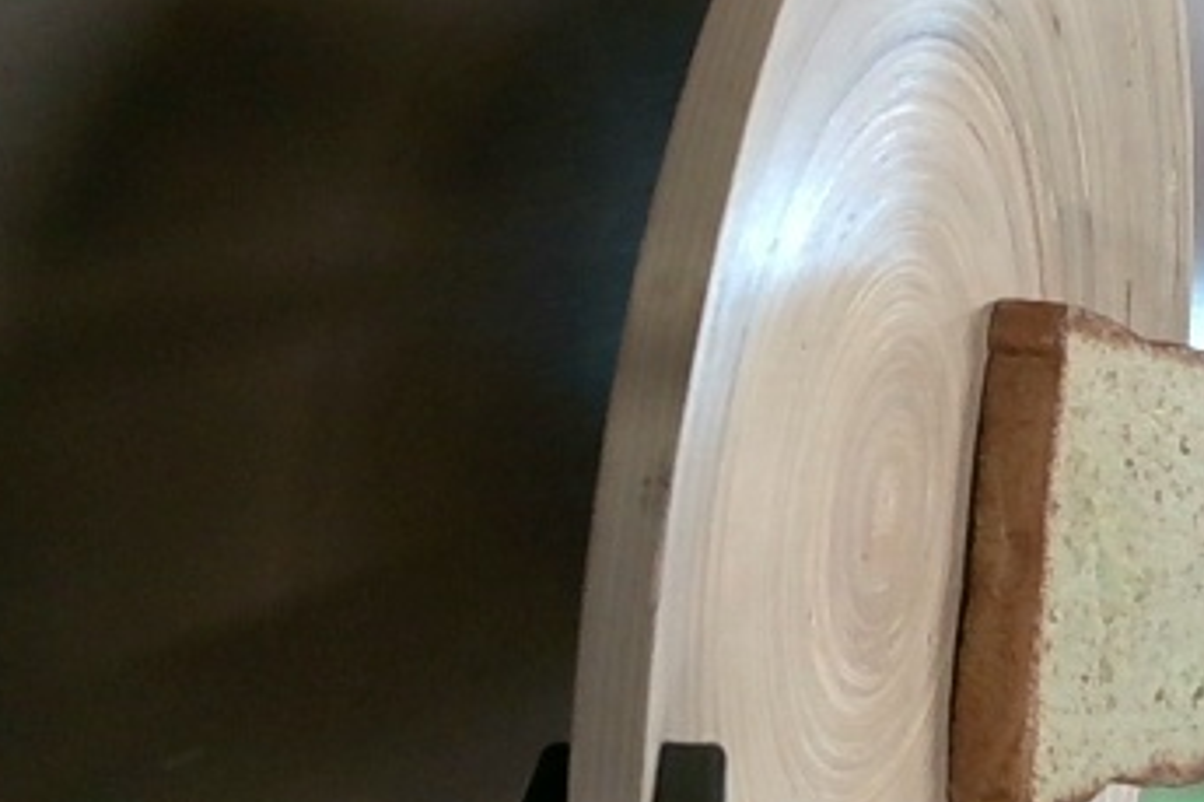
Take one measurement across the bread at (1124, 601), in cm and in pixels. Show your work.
True size ≈ 10.4 cm
Edge pixels: (1108, 782), (1149, 342)
Size in the image = √((1149 - 1108)² + (782 - 342)²) = 442 px
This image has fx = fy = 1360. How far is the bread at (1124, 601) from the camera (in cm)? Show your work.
Depth = focal length · true size / size in the image = 1360 · 10.4 / 442 = 32.0 cm
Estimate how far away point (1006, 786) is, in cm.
29.0
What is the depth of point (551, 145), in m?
0.216
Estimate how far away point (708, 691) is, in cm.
19.3
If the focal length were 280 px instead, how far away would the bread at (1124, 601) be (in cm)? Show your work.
Depth = focal length · true size / size in the image = 280 · 10.4 / 442 = 6.6 cm
